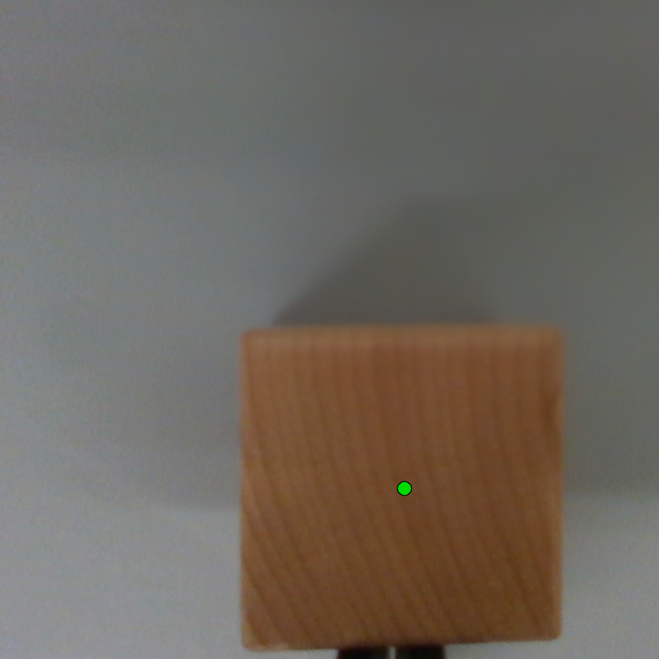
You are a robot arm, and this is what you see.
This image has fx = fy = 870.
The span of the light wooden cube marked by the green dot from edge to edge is 0.044 m.
